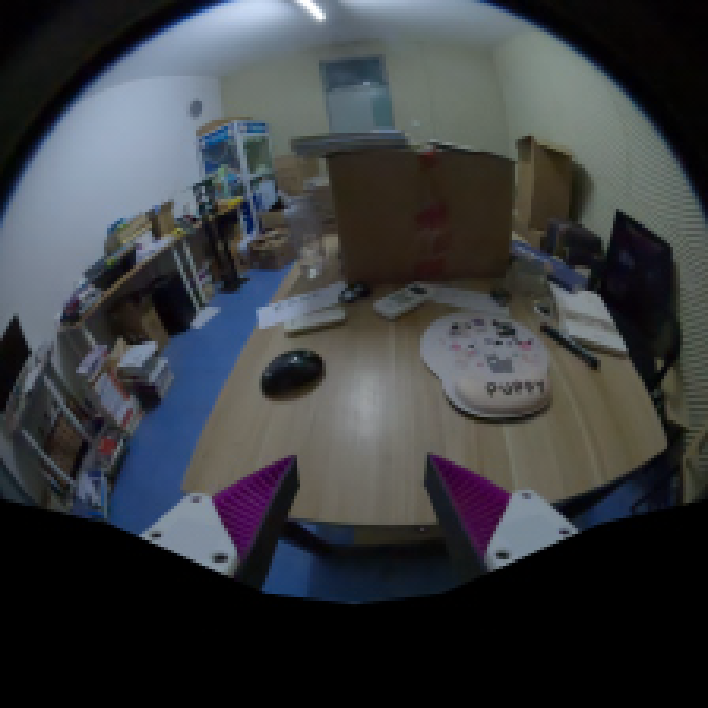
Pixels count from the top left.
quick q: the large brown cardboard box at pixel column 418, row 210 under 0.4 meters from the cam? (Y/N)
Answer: N.
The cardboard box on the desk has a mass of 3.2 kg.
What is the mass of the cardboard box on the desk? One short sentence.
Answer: The cardboard box on the desk has a mass of 3.2 kg.
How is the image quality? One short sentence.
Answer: The image is rather soft and dim, with strong fisheye distortion.
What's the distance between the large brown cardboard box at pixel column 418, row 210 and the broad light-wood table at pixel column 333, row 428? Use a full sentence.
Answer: The segment joining the large brown cardboard box at pixel column 418, row 210 and the broad light-wood table at pixel column 333, row 428 has a length of 0.452 meters.
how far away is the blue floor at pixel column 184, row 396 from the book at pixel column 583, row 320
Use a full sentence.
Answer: A string stretched from the book at pixel column 583, row 320 to the blue floor at pixel column 184, row 396 would measure 1.862 meters.
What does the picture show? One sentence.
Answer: A gripper with purple-lined fingers faces a wooden desk holding a dark computer mouse, a mouse pad and a cardboard box in a cluttered room.
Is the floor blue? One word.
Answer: Yes
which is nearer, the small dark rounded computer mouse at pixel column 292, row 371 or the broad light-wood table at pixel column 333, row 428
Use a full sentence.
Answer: Between the broad light-wood table at pixel column 333, row 428 and the small dark rounded computer mouse at pixel column 292, row 371, the nearer to the camera turns out to be the broad light-wood table.
